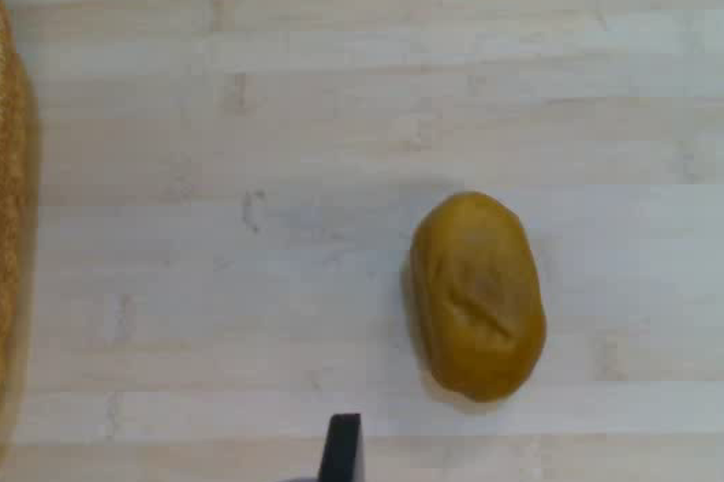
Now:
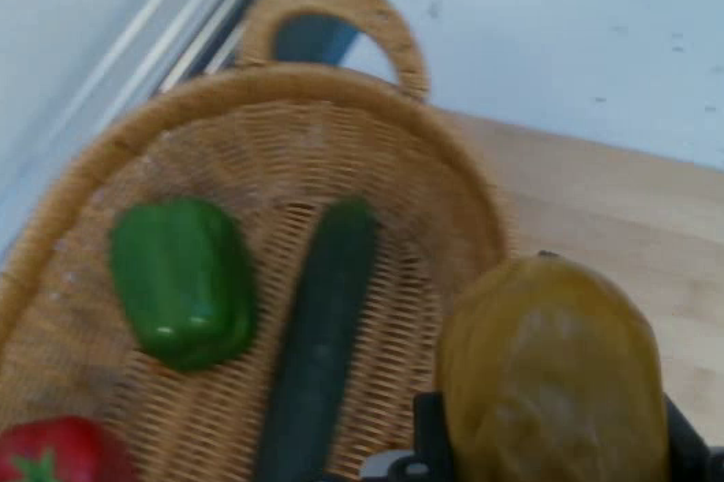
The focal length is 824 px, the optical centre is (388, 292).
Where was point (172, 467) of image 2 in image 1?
out of view
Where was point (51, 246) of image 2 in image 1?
out of view
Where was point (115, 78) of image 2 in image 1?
out of view
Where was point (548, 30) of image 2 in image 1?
out of view
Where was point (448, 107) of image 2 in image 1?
out of view
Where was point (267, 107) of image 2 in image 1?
out of view
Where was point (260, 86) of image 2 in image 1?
out of view
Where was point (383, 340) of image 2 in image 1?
out of view
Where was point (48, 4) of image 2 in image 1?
out of view
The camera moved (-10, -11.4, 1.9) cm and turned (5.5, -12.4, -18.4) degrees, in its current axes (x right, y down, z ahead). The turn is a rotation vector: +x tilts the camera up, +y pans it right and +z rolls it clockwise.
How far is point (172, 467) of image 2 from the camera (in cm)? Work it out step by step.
Same point in image 1: out of view, so can't triangulate
Depth by eye ~ 42.0 cm
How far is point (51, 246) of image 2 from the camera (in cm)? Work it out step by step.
Same point in image 1: out of view, so can't triangulate
Depth by eye ~ 44.4 cm
